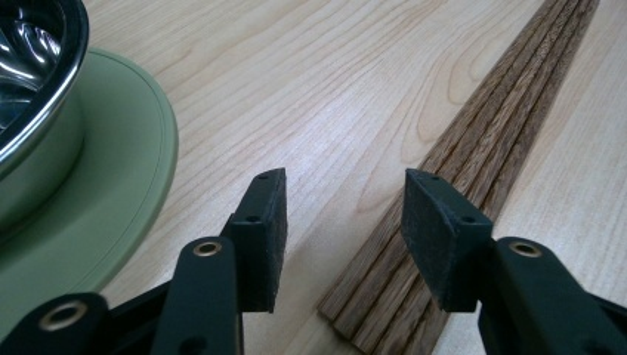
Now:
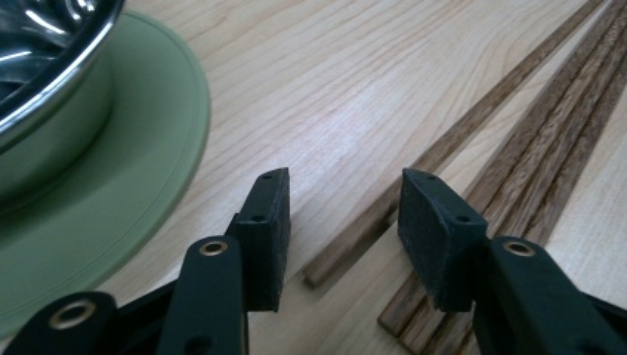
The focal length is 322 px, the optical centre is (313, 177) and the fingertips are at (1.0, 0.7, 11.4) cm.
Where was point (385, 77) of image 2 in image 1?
[339, 99]
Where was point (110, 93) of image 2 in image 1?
[82, 129]
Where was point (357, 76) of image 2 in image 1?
[314, 99]
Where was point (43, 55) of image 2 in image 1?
[15, 98]
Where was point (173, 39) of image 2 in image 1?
[141, 74]
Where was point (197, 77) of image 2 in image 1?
[164, 110]
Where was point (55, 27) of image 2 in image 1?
[25, 73]
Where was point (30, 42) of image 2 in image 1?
[2, 87]
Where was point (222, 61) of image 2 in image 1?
[188, 92]
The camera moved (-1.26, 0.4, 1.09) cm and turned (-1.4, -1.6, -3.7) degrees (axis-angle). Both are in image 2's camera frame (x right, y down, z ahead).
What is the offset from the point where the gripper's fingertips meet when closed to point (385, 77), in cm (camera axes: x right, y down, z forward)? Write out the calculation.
Same point in image 1: (339, 99)
Lens distortion: small
With the camera's turn undone = (339, 99) rotated by (1.4, 1.6, 3.7) degrees = (354, 93)
Shift in x = 354 − 385 = -31 px
Pixels from centre = 354 − 313 = 41 px
Depth = (focal length × move right − pixels from centre × move ahead) ÷ shift = (322 × (-1.26) − 41 × 1.09) ÷ (-31) = (-405.72 − 44.69) ÷ (-31) = -450.41 ÷ (-31) = 14.5 cm
Right of the camera = (x − centre x) × depth ÷ focal length = (385 − 313) × 14.5 ÷ 322 = 3.2 cm
Down from the camera = (y − centre y) × depth ÷ focal length = (77 − 177) × 14.5 ÷ 322 = -4.5 cm
From the fingertips = (right, down, depth) − fingertips = (3.2, -4.5, 14.5) − (1.0, 0.7, 11.4) = (2.2, -5.2, 3.1) cm
Between the fingers? no
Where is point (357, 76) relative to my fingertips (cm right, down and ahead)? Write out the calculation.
Same point in image 1: (314, 99)
Lens distortion: small
With the camera's turn undone = (314, 99) rotated by (1.4, 1.6, 3.7) degrees = (328, 91)
Shift in x = 328 − 357 = -29 px
Pixels from centre = 328 − 313 = 15 px
Depth = (focal length × move right − pixels from centre × move ahead) ÷ shift = (322 × (-1.26) − 15 × 1.09) ÷ (-29) = (-405.72 − 16.35) ÷ (-29) = -422.07 ÷ (-29) = 14.6 cm
Right of the camera = (x − centre x) × depth ÷ focal length = (357 − 313) × 14.6 ÷ 322 = 2.0 cm
Down from the camera = (y − centre y) × depth ÷ focal length = (76 − 177) × 14.6 ÷ 322 = -4.6 cm
From the fingertips = (right, down, depth) − fingertips = (2.0, -4.6, 14.6) − (1.0, 0.7, 11.4) = (1.0, -5.3, 3.2) cm
Between the fingers? no
